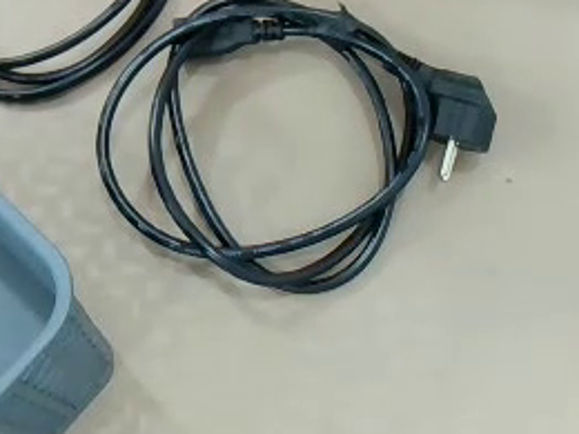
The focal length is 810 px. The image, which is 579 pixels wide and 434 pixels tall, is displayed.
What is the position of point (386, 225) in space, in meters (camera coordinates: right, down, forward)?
(0.048, 0.004, 0.399)

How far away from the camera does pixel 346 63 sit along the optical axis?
43.9 centimetres

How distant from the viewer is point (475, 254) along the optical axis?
0.404 metres

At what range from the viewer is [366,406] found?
0.378 metres

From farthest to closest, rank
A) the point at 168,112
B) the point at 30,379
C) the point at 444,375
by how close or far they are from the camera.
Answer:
the point at 168,112, the point at 444,375, the point at 30,379

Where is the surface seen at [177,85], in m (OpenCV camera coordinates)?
(-0.057, -0.068, 0.409)

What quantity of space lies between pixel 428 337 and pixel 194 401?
4.65 inches

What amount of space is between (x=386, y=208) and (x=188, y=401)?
5.35 inches

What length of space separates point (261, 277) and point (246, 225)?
0.124ft

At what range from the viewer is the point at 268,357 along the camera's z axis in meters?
0.386

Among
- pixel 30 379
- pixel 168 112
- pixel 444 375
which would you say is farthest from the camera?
pixel 168 112

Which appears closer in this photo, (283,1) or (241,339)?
(241,339)

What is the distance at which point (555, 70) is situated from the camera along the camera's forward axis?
440 mm

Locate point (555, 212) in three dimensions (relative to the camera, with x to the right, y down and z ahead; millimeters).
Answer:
(141, -3, 411)

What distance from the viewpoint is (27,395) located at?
0.905 feet

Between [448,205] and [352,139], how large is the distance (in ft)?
0.201

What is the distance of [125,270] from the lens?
1.313 feet

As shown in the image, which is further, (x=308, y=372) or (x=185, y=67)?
(x=185, y=67)

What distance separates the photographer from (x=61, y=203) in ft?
1.354

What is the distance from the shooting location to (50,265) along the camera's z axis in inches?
10.50

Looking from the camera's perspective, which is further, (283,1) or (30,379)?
(283,1)

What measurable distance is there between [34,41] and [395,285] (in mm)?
247

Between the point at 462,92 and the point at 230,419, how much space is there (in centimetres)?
19.7
